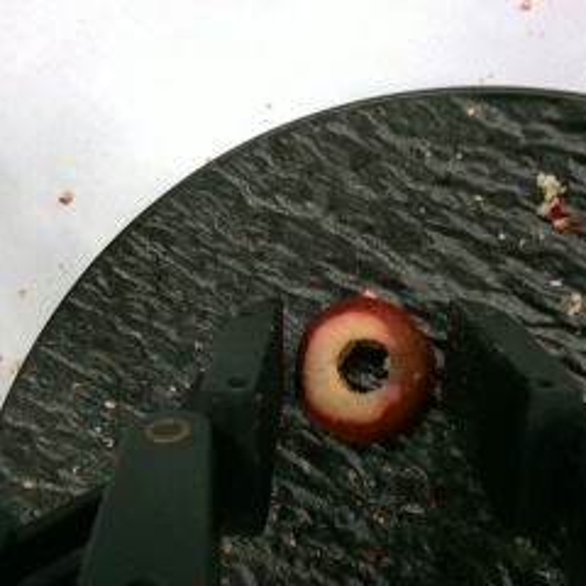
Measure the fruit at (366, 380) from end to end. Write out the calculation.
Physical span ≈ 2.9 cm
Opposite edges: (366, 294), (366, 440)
Apparent span = 440 - 294 = 146 px
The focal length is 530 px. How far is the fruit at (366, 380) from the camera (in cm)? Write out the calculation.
Depth = focal length * physical span / apparent span = 530 * 2.9 / 146 = 10.5 cm
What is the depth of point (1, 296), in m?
0.163
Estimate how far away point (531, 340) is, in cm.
8.0
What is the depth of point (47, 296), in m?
0.159
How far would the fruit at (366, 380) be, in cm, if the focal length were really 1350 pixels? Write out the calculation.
Depth = focal length * physical span / apparent span = 1350 * 2.9 / 146 = 26.8 cm
